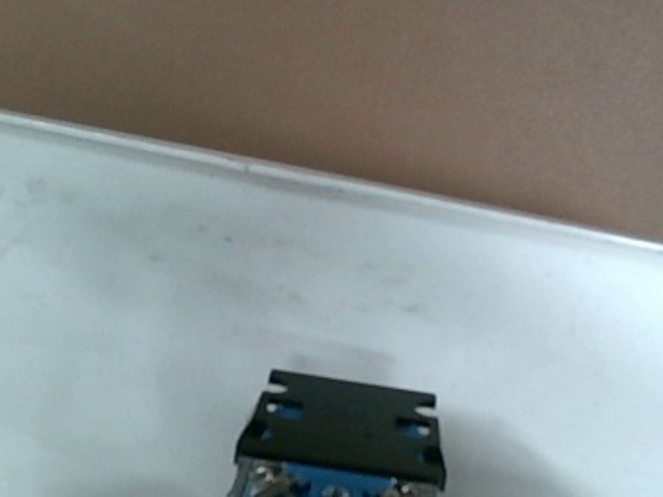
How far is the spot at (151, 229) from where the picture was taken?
18 cm
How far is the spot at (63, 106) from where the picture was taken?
33 cm
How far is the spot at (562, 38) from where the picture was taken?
28 cm
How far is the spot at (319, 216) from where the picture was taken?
17 cm
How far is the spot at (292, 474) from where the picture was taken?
13 cm
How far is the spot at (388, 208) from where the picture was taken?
17 cm
